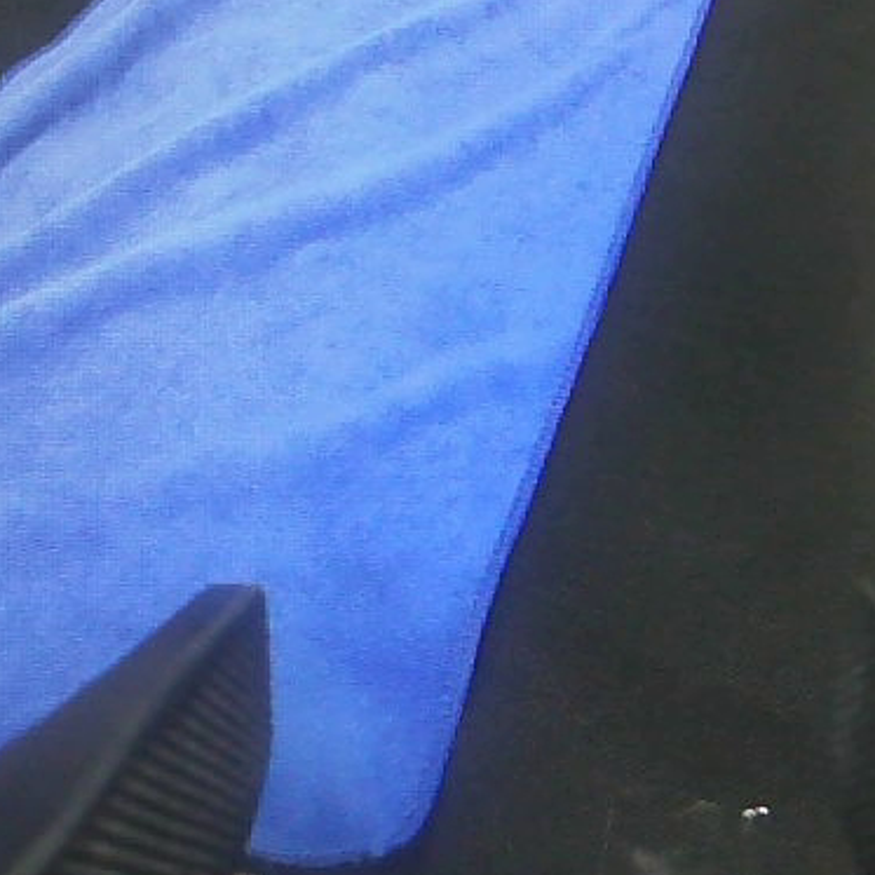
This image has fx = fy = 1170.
how far do I still have to push forward to be even with the towel at (231,308)
Measure in inches.
13.2 inches.
In which direction and by how much should the end effector translate sideways to align with the towel at (231,308) (inches)?
Left 4.6 inches.
